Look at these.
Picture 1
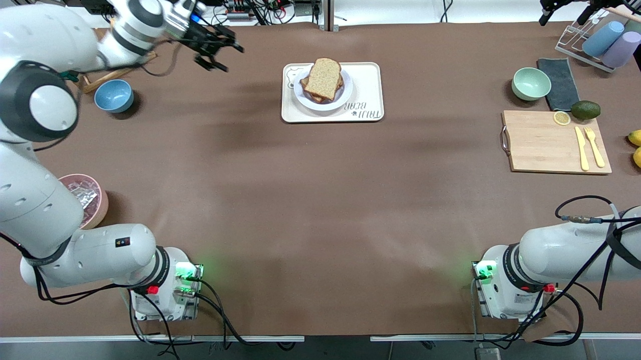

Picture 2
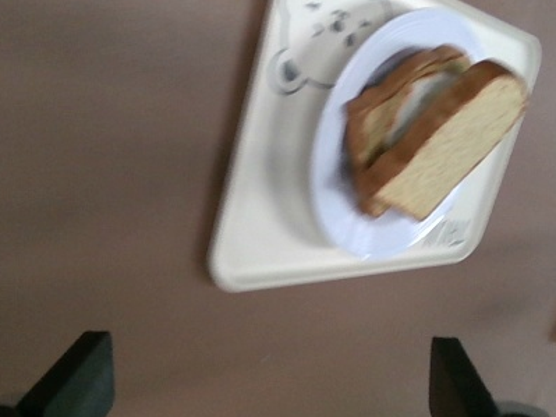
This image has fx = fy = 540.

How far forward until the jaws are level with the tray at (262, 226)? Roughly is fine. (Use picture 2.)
Around 27 cm to go.
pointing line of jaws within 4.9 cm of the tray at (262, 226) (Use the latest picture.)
yes
